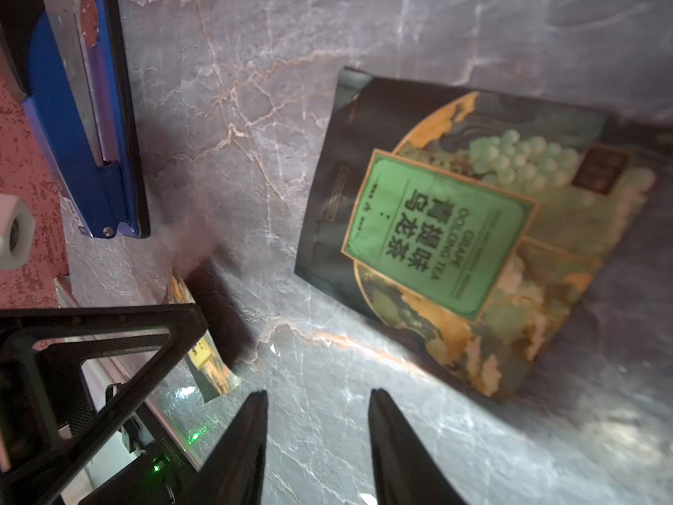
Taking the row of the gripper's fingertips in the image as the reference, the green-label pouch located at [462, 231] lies above it.
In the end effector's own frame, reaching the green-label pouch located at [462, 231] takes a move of 0.04 m right, 0.05 m up and 0.02 m forward.
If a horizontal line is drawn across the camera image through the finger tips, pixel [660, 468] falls below it.
